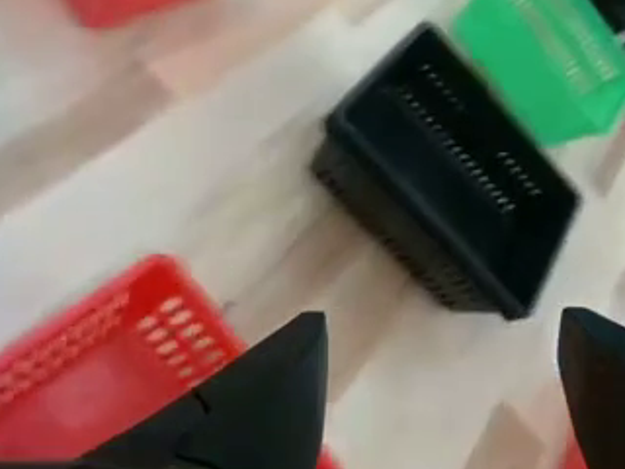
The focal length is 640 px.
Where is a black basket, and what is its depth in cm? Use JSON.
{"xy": [432, 167], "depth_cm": 43.0}
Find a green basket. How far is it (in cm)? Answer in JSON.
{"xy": [571, 104], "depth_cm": 48.2}
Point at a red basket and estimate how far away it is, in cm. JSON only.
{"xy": [137, 342], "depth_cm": 28.9}
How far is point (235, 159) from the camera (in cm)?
35.5
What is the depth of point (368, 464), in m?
0.34
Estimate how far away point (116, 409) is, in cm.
27.6
